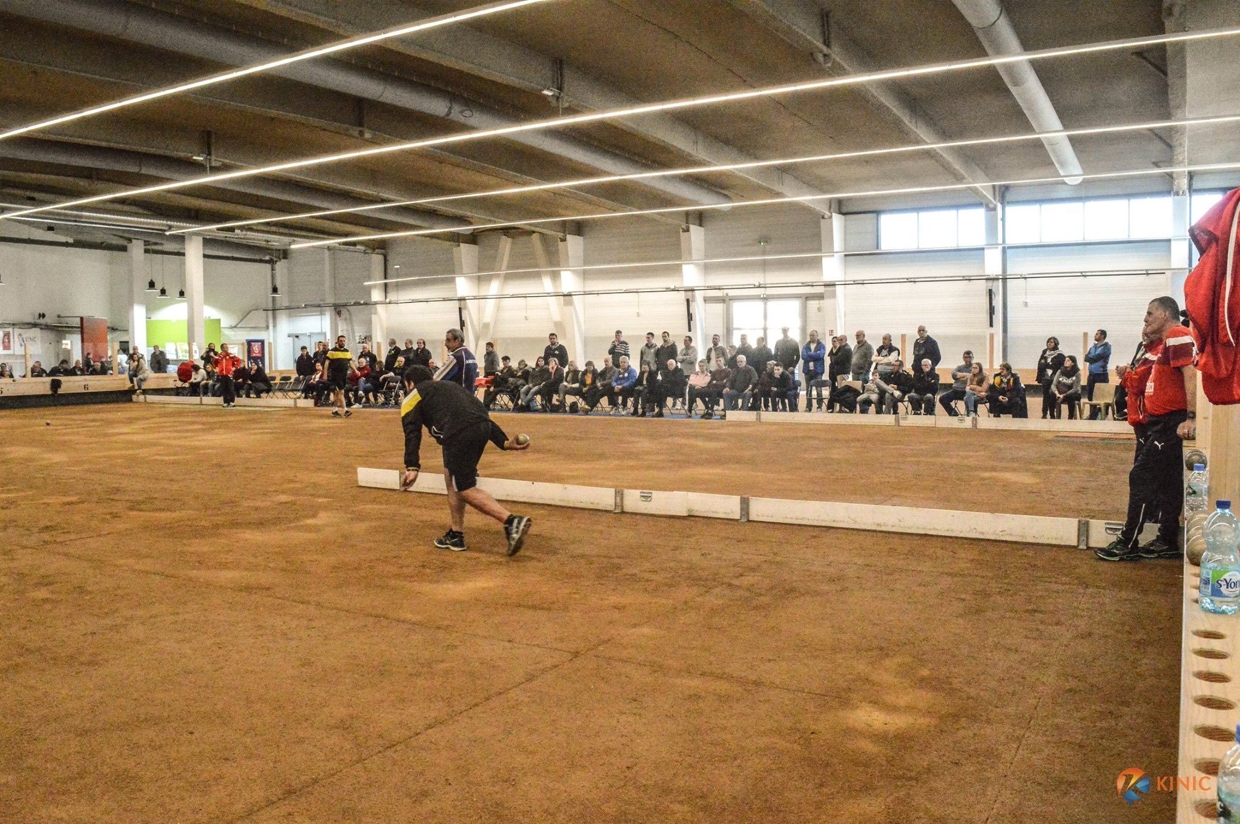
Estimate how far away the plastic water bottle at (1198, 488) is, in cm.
439.5
